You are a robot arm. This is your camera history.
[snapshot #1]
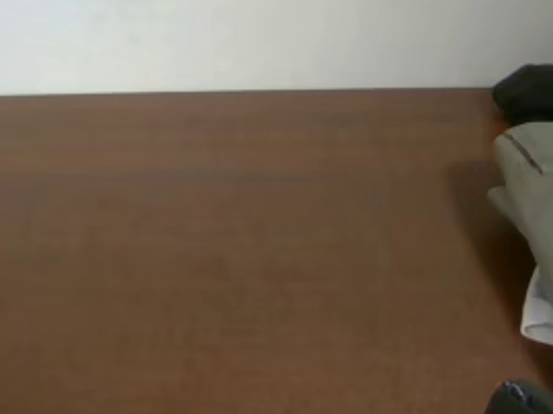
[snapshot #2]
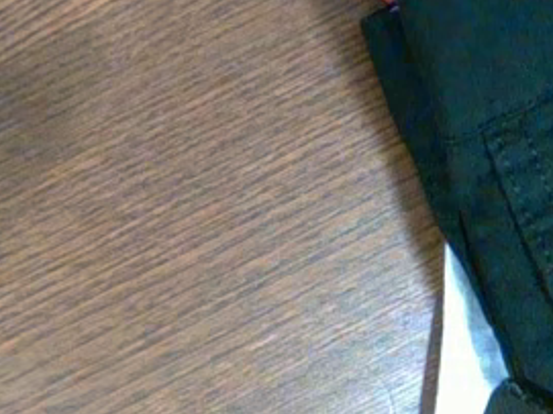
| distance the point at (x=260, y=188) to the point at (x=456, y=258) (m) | 0.060 |
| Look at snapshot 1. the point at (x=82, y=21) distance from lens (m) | 0.579 |
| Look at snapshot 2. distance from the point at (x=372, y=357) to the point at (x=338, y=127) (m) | 0.068 |
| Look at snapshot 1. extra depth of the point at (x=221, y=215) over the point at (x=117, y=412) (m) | 0.141 |
